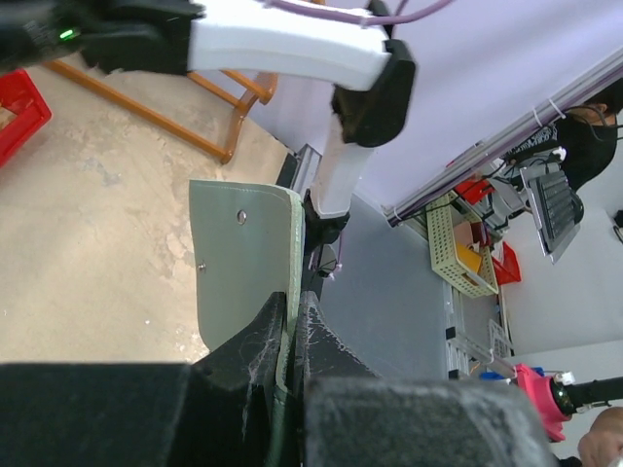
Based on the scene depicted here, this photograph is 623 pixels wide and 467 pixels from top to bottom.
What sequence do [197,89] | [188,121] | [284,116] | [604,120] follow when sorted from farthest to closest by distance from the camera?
[604,120], [284,116], [197,89], [188,121]

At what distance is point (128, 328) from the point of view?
1.618 feet

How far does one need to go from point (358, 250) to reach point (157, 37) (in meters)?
0.67

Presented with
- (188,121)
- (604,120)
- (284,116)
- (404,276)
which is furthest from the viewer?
(604,120)

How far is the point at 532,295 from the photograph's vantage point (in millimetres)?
2977

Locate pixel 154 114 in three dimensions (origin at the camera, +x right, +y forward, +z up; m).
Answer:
(-0.286, 0.662, 0.216)

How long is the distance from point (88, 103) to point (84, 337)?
1.257 feet

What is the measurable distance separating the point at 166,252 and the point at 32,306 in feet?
0.61

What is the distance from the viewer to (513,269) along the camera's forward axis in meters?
3.26

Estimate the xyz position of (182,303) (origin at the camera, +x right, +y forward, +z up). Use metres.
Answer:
(-0.198, 0.558, -0.098)

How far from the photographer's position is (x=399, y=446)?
0.102ft

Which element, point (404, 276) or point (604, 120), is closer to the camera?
point (404, 276)

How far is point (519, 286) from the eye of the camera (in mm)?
3127

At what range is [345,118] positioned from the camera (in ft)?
1.42

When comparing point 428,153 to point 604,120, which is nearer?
point 428,153

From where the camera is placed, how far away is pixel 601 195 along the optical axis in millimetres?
2787

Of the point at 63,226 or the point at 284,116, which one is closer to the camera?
the point at 63,226

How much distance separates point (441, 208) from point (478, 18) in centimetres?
55.9

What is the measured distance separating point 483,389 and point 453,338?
98.8cm

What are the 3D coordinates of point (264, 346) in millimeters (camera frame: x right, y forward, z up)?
(-13, 91, -26)

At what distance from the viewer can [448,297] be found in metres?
1.04

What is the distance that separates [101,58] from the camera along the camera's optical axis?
27.3cm

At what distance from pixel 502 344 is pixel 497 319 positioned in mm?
222
